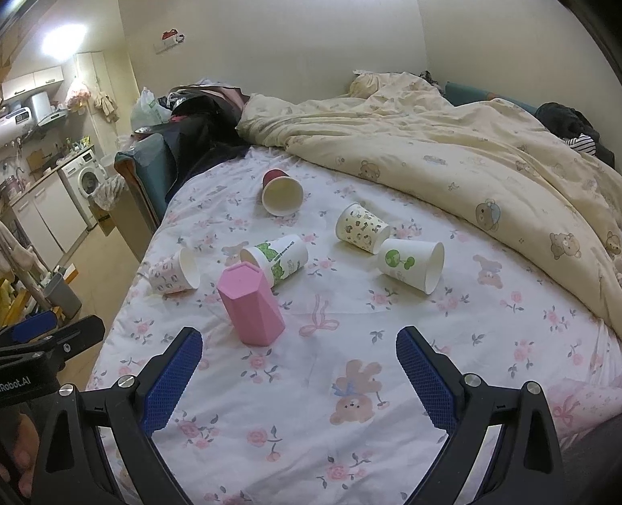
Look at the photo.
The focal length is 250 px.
Operator: Find the depth of the spot at <216, 450>. (in centimetres) Return JSON.
Robot: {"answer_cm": 18}
Operator: i need the depth for the floral sheet near <349, 435>
(in centimetres) Return JSON.
Robot: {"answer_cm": 19}
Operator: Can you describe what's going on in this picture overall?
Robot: Several cups lie scattered on a bed with a patterned sheet, and a rumpled cream quilt is pushed toward the back. A black gripper with blue pads reaches in from the bottom, and a kitchen area with a washing machine can be seen on the left.
Operator: Tell me how far into the scene the spot at <233, 170> sits, measured from the camera. (in centimetres) Return JSON.
Robot: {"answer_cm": 73}
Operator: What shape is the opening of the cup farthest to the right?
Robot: Round
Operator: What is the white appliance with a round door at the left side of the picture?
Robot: A washing machine
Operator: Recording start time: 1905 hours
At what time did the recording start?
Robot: 1905 hours
